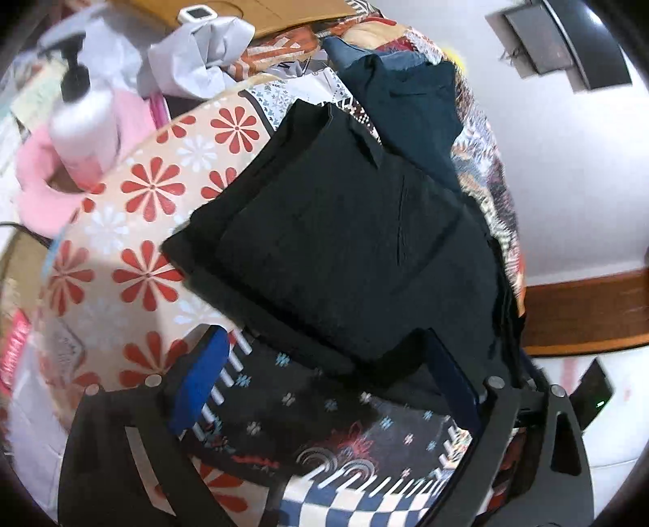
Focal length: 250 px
Euclidean the patchwork bedspread at column 134, row 227–the surface at column 433, row 137 (inches) = 17.6
Euclidean the surface at column 212, row 381–the surface at column 218, row 111 (inches) = 7.0
Euclidean the surface at column 521, row 186–the surface at column 286, row 451 (inches) = 78.1
Euclidean the surface at column 226, row 245–the surface at column 234, row 80 (inches) = 12.0
